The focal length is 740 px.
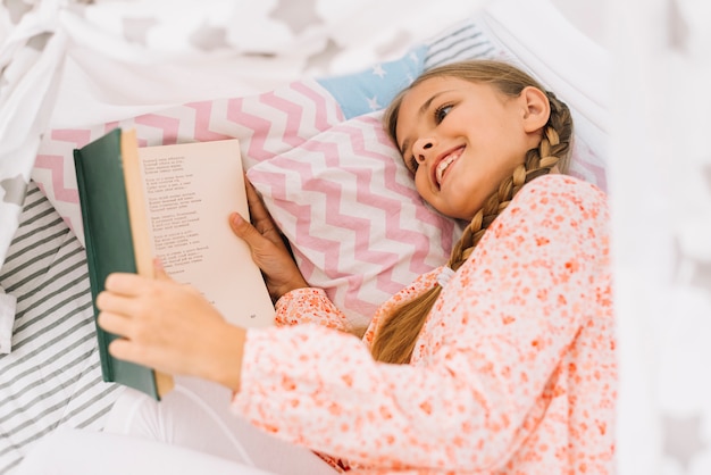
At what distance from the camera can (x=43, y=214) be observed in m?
1.17

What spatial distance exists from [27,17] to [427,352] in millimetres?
600

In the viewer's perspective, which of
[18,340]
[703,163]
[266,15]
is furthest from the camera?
[18,340]

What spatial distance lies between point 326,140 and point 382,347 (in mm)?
387

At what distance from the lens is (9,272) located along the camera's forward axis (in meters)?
1.11

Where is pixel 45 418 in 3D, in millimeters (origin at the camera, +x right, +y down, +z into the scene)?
(-422, 247, 1008)

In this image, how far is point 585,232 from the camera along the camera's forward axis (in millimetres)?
843

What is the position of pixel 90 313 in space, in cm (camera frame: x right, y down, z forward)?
(-40, 11, 112)

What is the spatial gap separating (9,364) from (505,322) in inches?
27.5

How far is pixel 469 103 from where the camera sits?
1113 millimetres

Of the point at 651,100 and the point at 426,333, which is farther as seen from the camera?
the point at 426,333

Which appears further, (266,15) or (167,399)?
(167,399)

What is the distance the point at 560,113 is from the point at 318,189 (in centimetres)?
40

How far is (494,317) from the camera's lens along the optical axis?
2.51 feet

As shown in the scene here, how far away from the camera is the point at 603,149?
47.3 inches

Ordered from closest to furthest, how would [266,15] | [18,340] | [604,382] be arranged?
[266,15] < [604,382] < [18,340]

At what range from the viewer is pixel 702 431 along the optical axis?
0.58 m

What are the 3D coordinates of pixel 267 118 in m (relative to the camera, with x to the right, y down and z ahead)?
(-0.15, -0.20, 1.23)

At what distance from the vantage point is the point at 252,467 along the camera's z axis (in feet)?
2.72

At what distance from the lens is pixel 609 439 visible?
809mm

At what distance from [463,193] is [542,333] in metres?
0.38

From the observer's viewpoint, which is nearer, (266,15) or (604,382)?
(266,15)

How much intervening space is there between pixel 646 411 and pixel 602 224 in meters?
0.30
